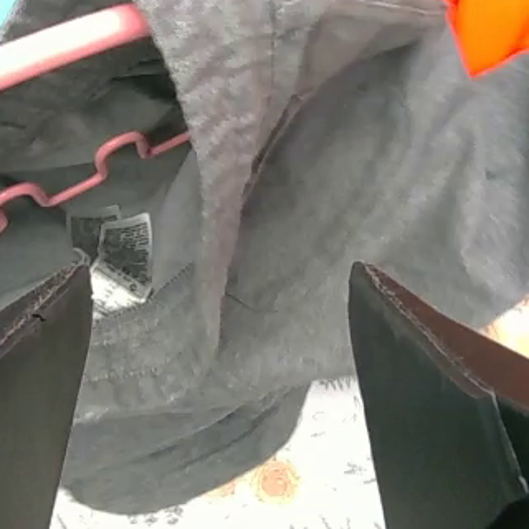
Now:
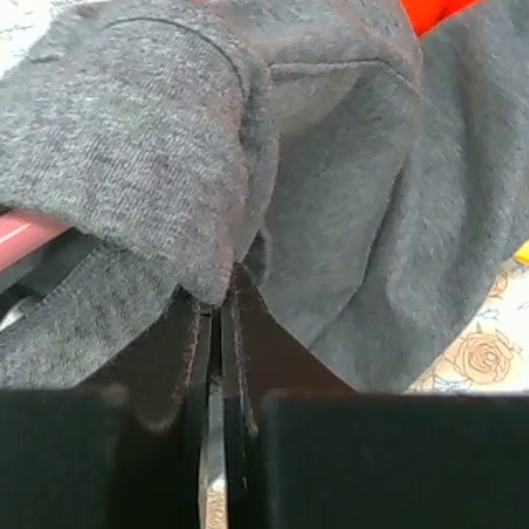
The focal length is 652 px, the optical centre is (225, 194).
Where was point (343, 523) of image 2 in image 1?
on the gripper
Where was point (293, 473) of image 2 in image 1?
on the gripper
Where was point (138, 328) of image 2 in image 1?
moved
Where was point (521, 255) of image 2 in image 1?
out of view
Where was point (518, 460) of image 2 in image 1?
on the gripper
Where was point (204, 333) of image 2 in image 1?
on the gripper
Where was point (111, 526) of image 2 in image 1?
on the gripper
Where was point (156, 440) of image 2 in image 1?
on the gripper
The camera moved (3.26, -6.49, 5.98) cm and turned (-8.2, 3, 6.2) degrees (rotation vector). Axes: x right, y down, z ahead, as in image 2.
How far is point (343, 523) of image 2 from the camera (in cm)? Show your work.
In image 1: it moves with the camera, so can't triangulate
Estimated depth ≈ 3.0 cm
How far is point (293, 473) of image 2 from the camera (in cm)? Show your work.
In image 1: it moves with the camera, so can't triangulate
Estimated depth ≈ 3.2 cm
